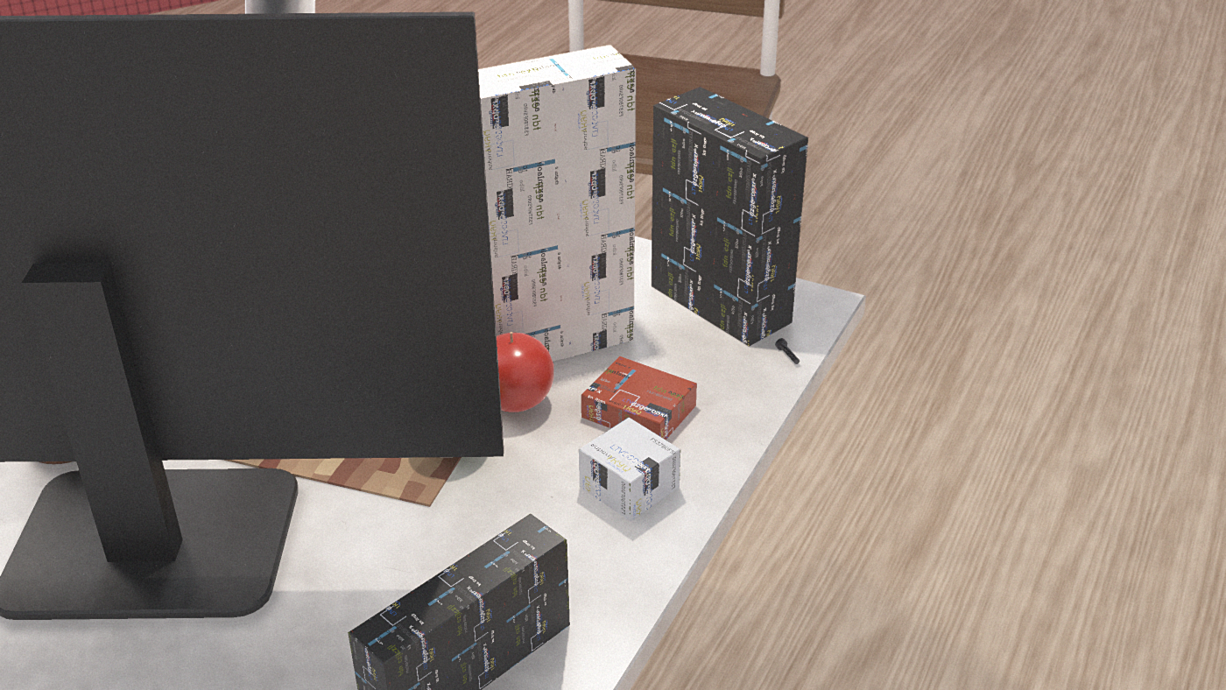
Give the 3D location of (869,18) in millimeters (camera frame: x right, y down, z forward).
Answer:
(746, -951, 3988)

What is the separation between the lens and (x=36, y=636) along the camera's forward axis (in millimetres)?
1057

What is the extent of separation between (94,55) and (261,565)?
430mm

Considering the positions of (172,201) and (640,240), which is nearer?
(172,201)

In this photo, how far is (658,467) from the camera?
3.783ft

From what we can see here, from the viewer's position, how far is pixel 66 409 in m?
1.015

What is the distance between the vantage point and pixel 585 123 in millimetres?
1204

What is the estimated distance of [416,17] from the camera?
2.846 ft

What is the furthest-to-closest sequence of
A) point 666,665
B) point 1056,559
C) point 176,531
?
point 1056,559
point 666,665
point 176,531

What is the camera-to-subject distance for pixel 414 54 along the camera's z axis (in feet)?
2.894

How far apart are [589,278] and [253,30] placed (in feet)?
1.623

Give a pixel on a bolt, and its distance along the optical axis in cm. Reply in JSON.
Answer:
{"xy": [784, 347], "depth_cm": 134.7}

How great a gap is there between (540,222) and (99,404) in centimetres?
41.9

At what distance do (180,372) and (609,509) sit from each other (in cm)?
37.2

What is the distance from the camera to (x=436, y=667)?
95.9 centimetres

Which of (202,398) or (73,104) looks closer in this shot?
(73,104)

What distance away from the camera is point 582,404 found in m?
1.260

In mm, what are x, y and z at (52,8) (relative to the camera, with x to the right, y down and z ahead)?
(-1597, -959, 3897)
